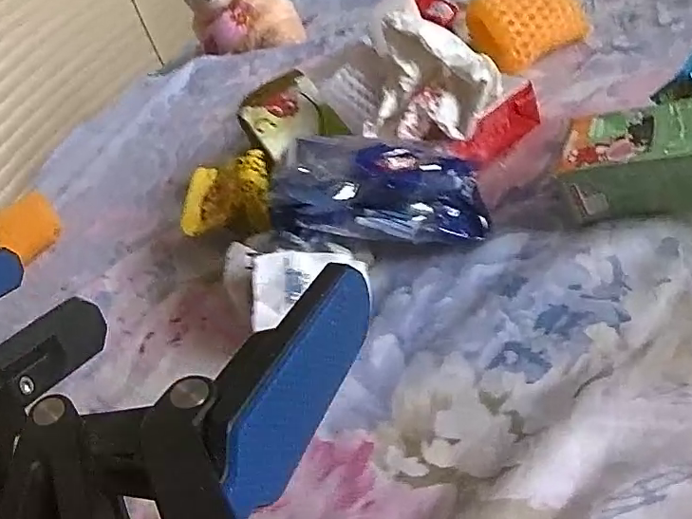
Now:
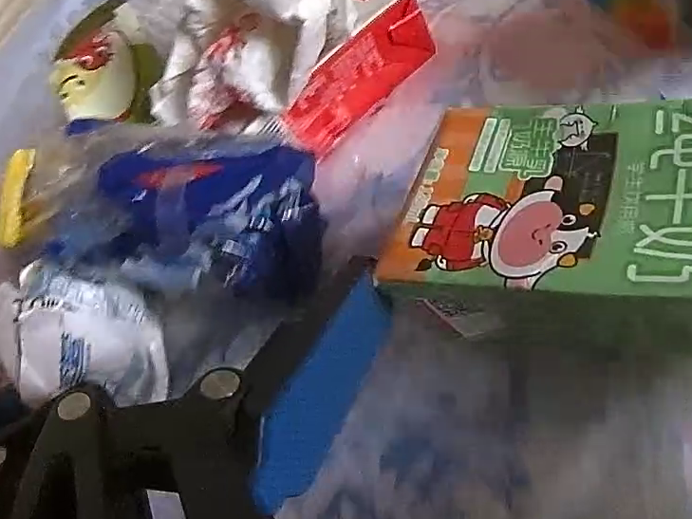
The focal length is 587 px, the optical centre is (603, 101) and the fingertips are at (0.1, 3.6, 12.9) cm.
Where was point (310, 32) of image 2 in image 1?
[486, 91]
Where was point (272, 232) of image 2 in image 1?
[464, 201]
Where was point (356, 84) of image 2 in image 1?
[493, 137]
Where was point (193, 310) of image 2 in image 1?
[388, 263]
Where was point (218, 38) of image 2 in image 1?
[421, 92]
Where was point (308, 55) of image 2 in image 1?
[480, 107]
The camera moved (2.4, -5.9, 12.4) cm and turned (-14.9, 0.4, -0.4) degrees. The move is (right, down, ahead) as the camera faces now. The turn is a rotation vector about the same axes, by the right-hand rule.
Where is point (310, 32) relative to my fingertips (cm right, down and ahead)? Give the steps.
In image 1: (486, 91)
Lens distortion: too large to triangulate
Depth by eye ≈ 15.2 cm
Right of the camera ≈ -8.4 cm
Down from the camera ≈ -2.0 cm
From the fingertips = (right, down, depth) − fingertips = (-8.4, -2.0, 15.2) − (0.1, 3.6, 12.9) = (-8.5, -5.6, 2.3) cm
Between the fingers? no
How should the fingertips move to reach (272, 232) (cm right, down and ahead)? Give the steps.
In image 1: (464, 201)
Lens distortion: too large to triangulate
Depth by eye ≈ 14.0 cm
Right of the camera ≈ -9.1 cm
Down from the camera ≈ 3.6 cm
From the fingertips = (right, down, depth) − fingertips = (-9.1, 3.6, 14.0) − (0.1, 3.6, 12.9) = (-9.2, 0.0, 1.1) cm
Between the fingers? no
